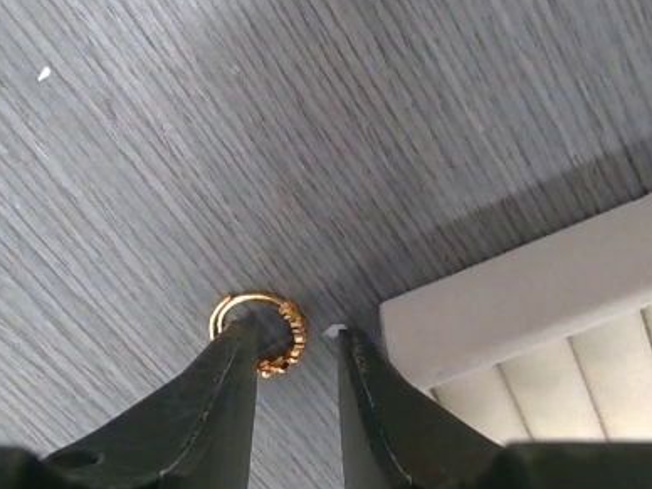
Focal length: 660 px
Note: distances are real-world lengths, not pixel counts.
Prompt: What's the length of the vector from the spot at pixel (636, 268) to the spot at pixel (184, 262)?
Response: roughly 8.9 cm

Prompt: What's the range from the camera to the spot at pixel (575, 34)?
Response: 12.0 cm.

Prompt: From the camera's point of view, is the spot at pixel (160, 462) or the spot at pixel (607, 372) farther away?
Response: That would be the spot at pixel (607, 372).

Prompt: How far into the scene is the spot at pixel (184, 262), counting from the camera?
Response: That's 14.2 cm.

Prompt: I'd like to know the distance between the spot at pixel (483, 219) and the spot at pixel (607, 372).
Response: Estimated: 3.9 cm.

